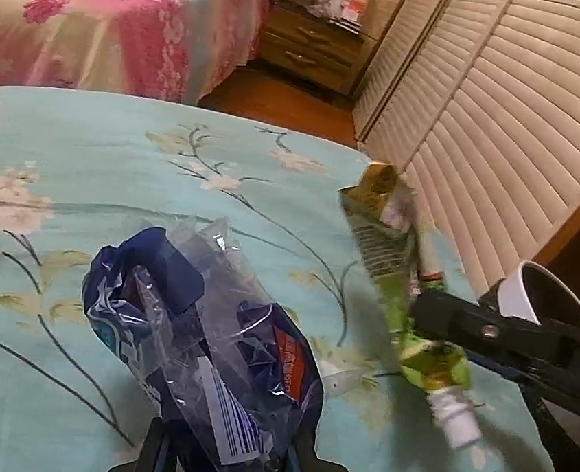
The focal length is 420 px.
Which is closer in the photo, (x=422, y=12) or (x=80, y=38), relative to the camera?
(x=80, y=38)

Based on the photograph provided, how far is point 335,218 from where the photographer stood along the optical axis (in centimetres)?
30.1

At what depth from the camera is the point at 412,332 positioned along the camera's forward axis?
0.595 feet

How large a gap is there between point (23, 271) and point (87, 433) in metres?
0.08

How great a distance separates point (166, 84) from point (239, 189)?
0.62 m

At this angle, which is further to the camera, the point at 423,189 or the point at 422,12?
the point at 422,12

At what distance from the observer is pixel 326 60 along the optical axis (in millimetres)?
2095

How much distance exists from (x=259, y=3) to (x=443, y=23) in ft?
2.51

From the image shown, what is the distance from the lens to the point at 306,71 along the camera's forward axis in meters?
2.12

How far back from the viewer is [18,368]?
124 millimetres

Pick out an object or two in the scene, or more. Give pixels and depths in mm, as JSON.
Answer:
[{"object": "pouch", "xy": [407, 306], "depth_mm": 188}]

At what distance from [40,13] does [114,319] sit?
0.59 m

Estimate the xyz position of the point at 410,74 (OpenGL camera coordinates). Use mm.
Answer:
(515, 686, -1676)

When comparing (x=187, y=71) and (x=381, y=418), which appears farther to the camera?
(x=187, y=71)

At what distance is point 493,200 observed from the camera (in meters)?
0.79

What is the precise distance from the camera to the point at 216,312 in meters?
0.10

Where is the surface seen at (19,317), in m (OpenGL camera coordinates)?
(-0.102, -0.027, -0.139)

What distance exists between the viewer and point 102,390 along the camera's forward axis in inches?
5.31
